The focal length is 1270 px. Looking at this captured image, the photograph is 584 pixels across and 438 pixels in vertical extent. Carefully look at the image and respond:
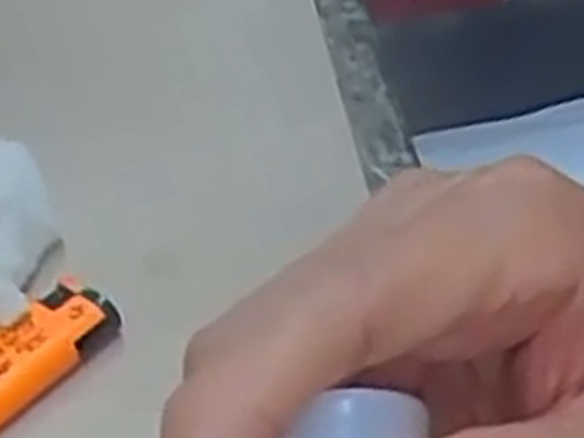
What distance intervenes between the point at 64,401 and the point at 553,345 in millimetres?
170

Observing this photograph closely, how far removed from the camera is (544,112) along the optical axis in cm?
76.0

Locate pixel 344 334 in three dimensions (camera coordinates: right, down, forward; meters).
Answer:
(0.007, 0.016, 0.179)

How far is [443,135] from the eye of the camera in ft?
2.46

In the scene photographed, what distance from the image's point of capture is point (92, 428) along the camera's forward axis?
0.33 m

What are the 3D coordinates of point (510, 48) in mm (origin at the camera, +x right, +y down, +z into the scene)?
(122, -95, 723)

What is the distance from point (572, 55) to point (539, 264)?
572mm

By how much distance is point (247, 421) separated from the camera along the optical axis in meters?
0.17

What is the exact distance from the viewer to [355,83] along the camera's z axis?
43.4 centimetres

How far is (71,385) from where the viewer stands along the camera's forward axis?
1.107 feet

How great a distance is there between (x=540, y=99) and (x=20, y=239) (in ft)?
1.49

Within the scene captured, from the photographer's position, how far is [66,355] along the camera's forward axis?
1.114 ft

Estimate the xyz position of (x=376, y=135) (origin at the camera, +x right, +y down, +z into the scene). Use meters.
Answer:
(0.027, -0.027, 0.414)

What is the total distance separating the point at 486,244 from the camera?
0.19 m

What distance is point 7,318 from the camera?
0.34 meters
